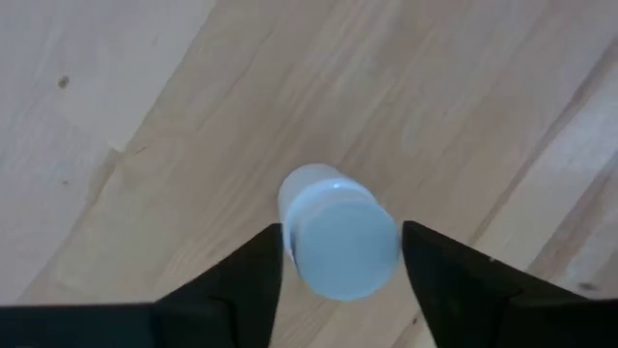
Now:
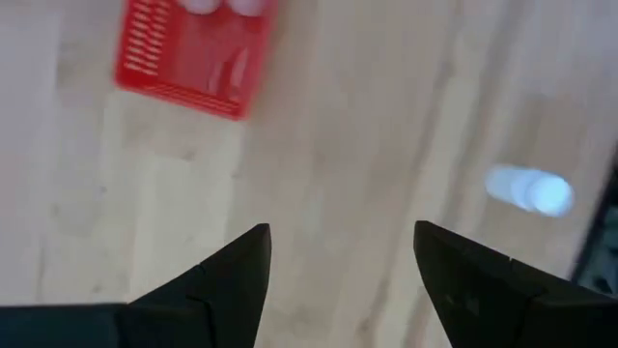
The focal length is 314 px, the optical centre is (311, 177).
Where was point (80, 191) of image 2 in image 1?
out of view
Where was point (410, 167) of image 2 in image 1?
[540, 130]
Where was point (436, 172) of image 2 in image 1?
[574, 157]
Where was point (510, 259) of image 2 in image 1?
on the gripper
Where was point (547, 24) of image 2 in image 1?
out of view
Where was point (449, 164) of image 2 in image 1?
[598, 152]
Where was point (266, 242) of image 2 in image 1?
on the gripper
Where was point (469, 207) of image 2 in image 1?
[595, 239]
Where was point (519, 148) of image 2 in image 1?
out of view
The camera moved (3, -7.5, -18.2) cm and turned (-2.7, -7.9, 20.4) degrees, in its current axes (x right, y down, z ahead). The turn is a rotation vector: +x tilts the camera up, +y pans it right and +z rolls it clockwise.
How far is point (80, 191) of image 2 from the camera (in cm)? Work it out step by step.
Match in image 1: out of view, so can't triangulate
Estimated depth ≈ 32.4 cm
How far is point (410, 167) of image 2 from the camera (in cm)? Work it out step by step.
Match in image 1: (540, 130)
Lens distortion: small
With the camera's turn undone = (540, 130) rotated by (2.7, 7.9, -20.4) degrees = (578, 13)
Shift in x = 578 - 410 = 168 px
Pixels from centre = 578 - 311 = 267 px
Depth = (focal length * move right - pixels from centre * move ahead) / shift = (314 * 3 - 267 * (-18.2)) / 168 = (942 - (-4859.4)) / 168 = 5801.4 / 168 = 34.5 cm
